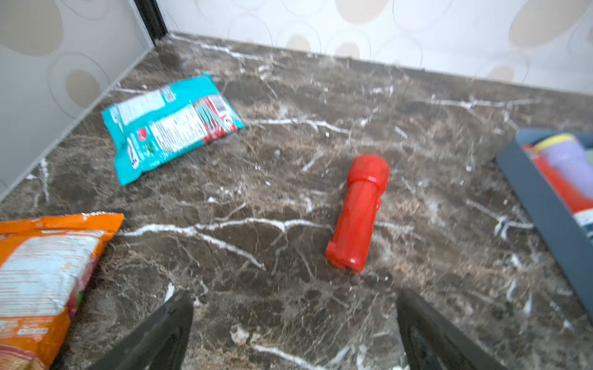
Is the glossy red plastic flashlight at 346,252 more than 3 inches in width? No
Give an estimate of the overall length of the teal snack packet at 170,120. 6.0 inches
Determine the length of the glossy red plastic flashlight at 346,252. 4.8 inches
